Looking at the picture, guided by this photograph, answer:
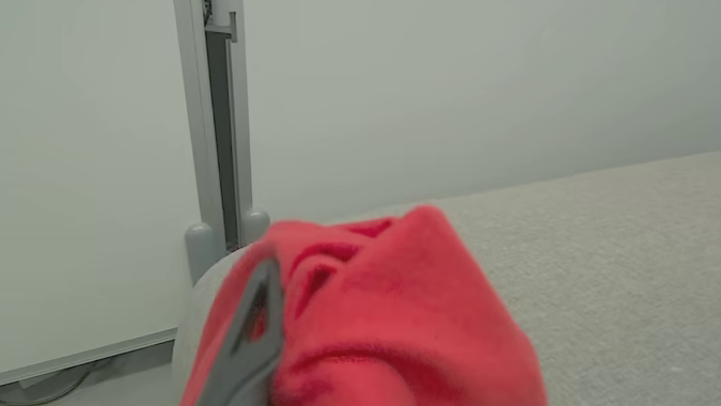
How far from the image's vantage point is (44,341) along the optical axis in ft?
2.10

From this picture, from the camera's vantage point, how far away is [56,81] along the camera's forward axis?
54.0cm

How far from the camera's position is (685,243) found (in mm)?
408

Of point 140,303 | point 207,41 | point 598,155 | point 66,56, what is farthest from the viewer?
point 598,155

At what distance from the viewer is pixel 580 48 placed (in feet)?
2.90

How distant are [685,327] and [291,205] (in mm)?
527

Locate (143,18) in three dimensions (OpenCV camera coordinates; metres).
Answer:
(-0.237, -0.201, 0.562)

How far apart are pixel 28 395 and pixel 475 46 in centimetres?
82.5

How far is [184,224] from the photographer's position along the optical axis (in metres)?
0.68

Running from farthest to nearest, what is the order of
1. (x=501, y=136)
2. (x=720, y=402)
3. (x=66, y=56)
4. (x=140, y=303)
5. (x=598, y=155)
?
(x=598, y=155)
(x=501, y=136)
(x=140, y=303)
(x=66, y=56)
(x=720, y=402)

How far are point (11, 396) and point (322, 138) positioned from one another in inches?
23.26

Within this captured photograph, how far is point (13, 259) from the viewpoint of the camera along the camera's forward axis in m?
0.58

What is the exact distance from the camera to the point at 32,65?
0.52m

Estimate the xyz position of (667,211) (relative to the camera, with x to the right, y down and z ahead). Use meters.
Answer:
(0.251, 0.008, 0.460)

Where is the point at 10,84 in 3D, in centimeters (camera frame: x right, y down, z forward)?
(-36.9, -12.6, 51.9)

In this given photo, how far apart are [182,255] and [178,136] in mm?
168

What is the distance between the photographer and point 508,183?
0.94 metres

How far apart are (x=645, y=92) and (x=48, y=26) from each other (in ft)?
3.14

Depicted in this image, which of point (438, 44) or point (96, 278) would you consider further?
point (438, 44)

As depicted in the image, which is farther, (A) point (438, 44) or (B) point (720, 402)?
(A) point (438, 44)

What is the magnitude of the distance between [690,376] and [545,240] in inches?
5.76

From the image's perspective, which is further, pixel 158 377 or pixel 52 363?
pixel 158 377

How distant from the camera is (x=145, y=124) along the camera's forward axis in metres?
0.60
